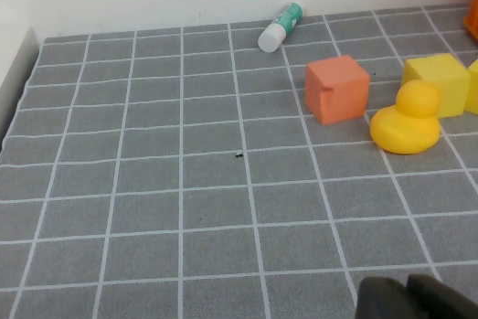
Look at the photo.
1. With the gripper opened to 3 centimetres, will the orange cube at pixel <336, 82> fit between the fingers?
No.
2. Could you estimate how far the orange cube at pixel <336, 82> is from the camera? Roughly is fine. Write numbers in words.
Forty-four centimetres.
